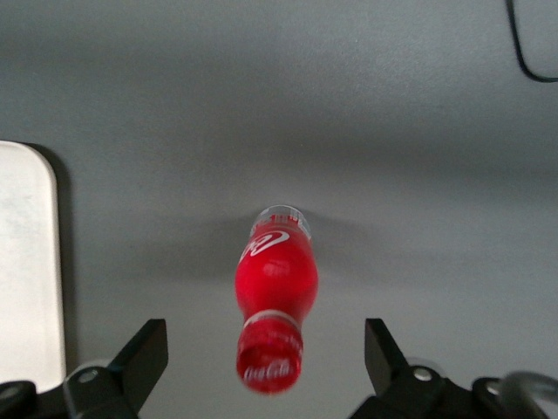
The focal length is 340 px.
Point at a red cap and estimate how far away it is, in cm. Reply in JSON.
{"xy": [270, 342], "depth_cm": 11.7}
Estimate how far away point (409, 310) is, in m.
0.32
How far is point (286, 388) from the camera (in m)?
0.12
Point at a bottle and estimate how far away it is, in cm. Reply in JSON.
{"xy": [275, 283], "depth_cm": 15.2}
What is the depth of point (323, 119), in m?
0.28
